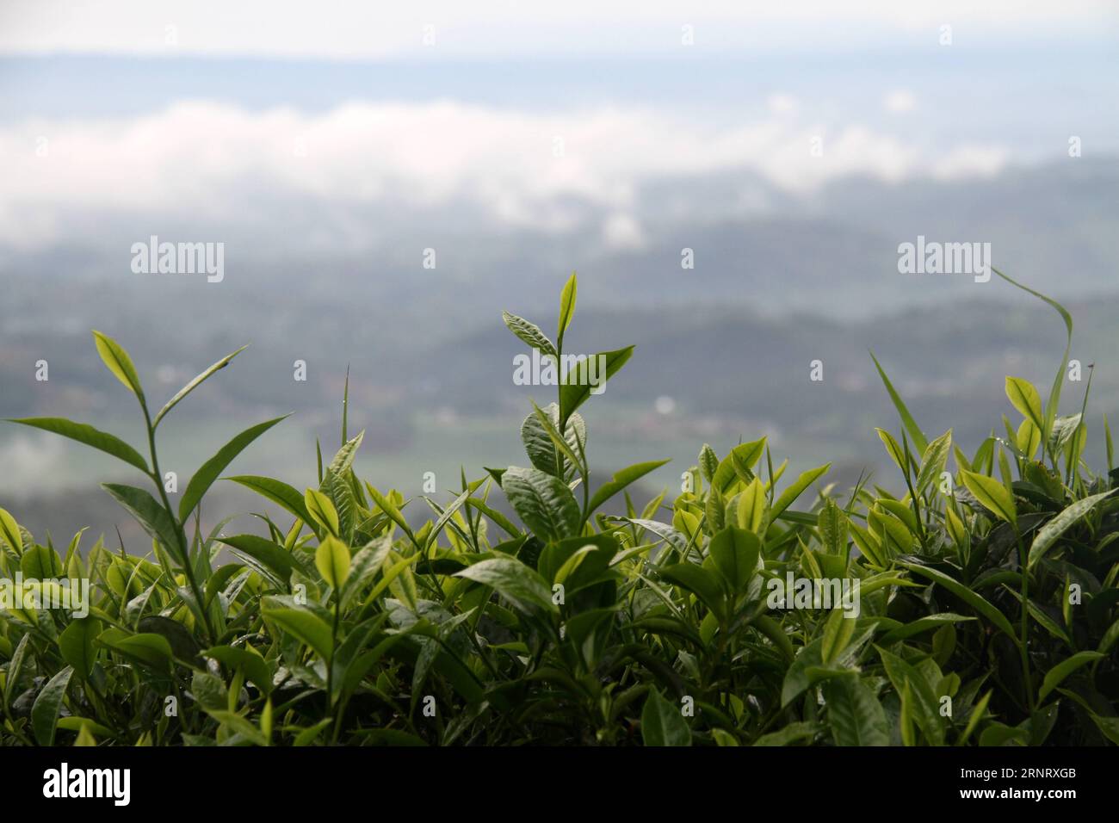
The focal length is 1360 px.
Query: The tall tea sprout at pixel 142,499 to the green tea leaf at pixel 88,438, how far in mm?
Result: About 46 mm, straight-line.
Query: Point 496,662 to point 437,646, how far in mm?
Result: About 50 mm, straight-line.
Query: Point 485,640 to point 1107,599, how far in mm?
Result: About 327 mm, straight-line.
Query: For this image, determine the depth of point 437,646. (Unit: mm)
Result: About 661 mm.
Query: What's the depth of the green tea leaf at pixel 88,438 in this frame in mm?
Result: Roughly 673 mm.
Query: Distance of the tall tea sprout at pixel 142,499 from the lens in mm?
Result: Looks like 700 mm.
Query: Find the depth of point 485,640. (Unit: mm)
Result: Looks like 716 mm.
